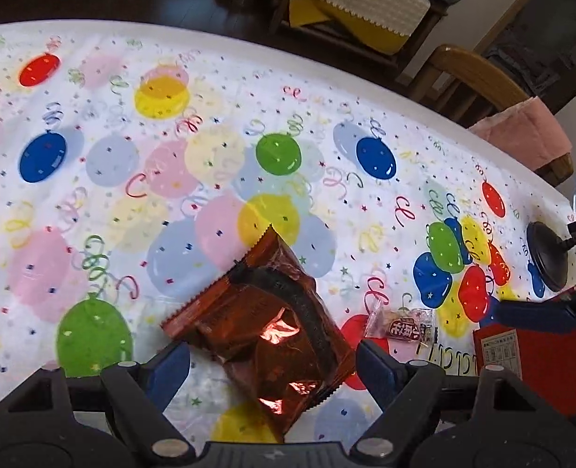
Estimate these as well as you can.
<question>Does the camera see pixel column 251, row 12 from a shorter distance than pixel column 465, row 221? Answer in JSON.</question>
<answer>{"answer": false}</answer>
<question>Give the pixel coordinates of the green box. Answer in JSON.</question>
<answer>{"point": null}</answer>
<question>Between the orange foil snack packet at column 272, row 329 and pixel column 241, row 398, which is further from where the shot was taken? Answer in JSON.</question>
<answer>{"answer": "pixel column 241, row 398"}</answer>
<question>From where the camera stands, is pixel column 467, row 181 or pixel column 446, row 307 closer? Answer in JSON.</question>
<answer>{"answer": "pixel column 446, row 307"}</answer>
